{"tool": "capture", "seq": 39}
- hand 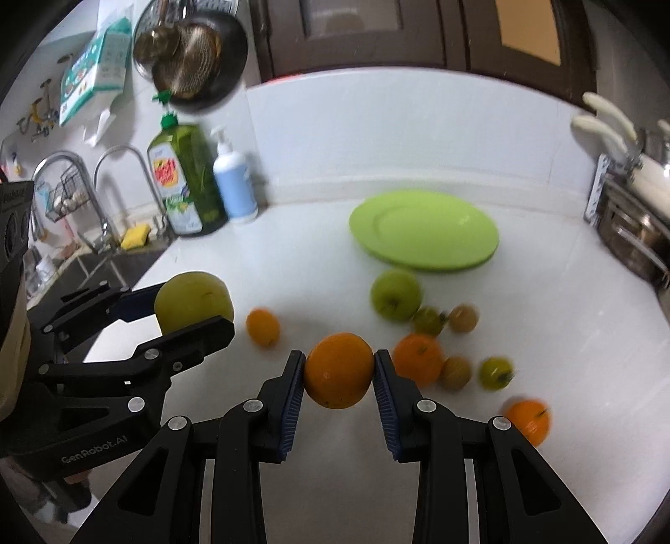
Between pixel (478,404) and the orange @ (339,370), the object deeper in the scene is pixel (478,404).
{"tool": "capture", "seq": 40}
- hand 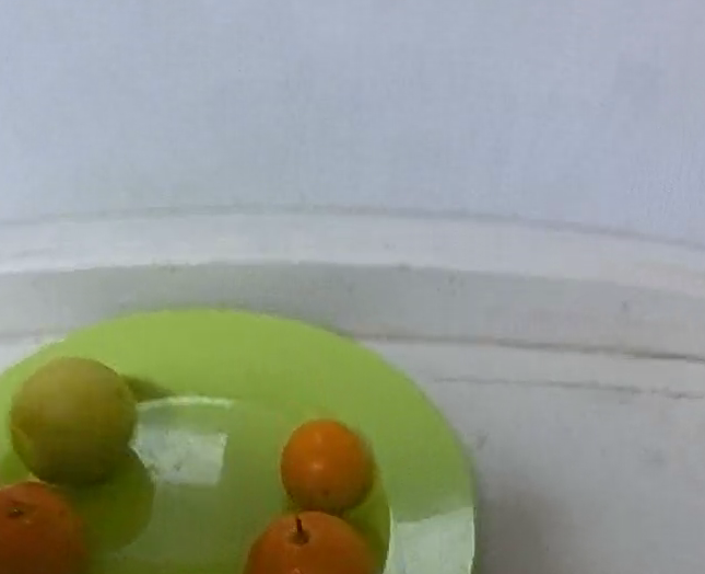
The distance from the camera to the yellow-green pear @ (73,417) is 225 millimetres.
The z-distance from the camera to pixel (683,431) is 308 millimetres.
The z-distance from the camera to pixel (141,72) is 275 millimetres.
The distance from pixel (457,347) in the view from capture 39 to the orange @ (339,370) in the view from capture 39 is 160 millimetres.
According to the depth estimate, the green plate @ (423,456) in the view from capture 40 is 254 millimetres from the camera.
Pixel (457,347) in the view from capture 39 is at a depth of 216 millimetres.
